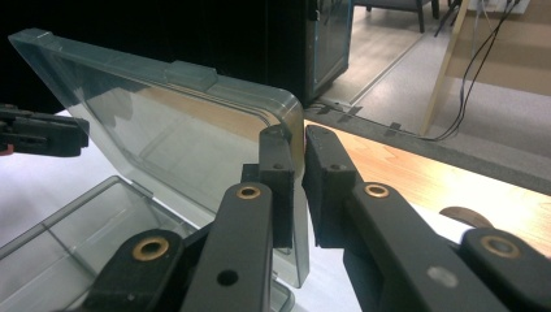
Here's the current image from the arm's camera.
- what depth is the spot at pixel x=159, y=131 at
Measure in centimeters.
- 18.6 centimeters
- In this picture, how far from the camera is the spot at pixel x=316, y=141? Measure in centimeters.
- 9.3 centimeters
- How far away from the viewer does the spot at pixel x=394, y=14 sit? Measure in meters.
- 3.252 meters
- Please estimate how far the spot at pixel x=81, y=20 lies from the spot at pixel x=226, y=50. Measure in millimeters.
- 543 millimeters
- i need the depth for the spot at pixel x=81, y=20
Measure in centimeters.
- 87.9 centimeters
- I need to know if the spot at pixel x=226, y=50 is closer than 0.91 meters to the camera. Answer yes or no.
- No
